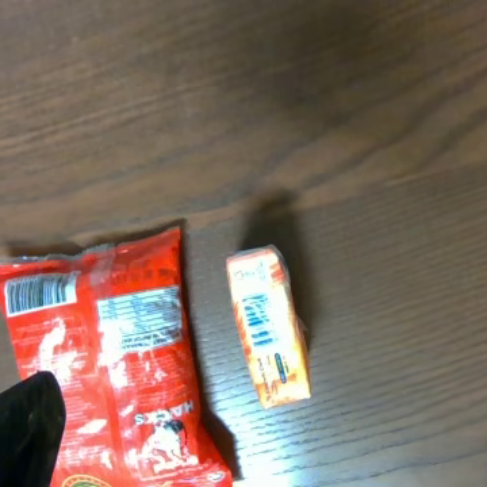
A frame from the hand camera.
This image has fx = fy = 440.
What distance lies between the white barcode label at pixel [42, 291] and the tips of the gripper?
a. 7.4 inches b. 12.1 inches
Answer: a.
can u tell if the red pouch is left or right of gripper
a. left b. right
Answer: a.
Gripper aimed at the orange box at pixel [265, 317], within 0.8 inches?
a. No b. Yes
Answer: a.
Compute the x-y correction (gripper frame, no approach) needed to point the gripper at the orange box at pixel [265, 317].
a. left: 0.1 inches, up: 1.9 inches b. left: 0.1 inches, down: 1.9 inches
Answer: b.
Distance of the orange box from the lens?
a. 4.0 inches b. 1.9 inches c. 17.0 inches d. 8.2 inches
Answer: d.
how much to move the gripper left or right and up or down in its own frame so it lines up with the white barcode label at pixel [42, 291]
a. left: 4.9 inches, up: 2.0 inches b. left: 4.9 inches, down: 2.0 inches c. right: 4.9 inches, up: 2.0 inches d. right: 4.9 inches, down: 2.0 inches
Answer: b.
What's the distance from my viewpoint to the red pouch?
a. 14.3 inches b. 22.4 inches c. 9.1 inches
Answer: c.
